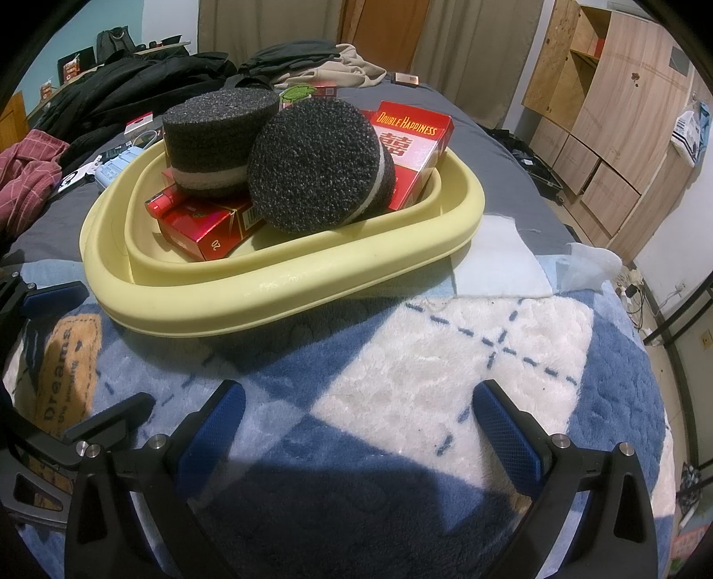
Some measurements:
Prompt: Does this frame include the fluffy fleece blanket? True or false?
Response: True.

